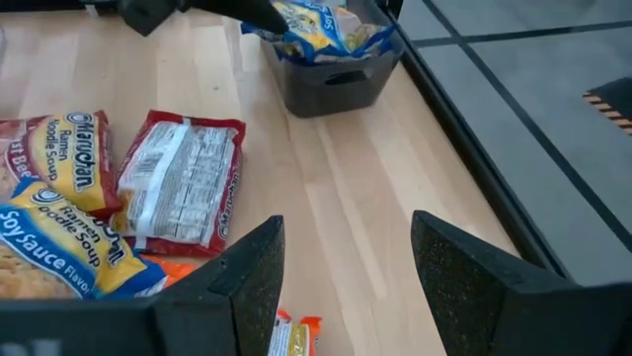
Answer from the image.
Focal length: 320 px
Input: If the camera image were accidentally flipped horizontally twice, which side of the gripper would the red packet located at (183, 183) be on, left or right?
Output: left
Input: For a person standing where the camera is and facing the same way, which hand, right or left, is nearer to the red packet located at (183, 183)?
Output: left
